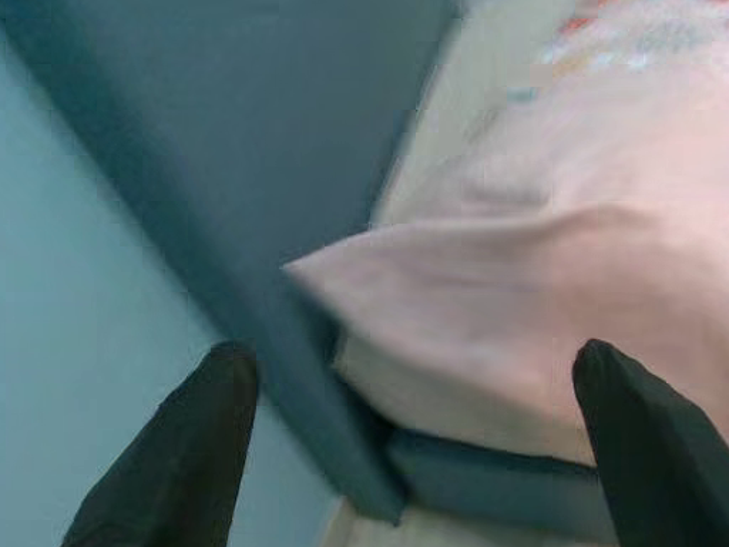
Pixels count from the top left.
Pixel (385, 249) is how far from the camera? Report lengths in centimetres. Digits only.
51.0
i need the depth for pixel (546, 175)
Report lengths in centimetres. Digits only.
43.4
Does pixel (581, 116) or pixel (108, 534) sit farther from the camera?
pixel (581, 116)
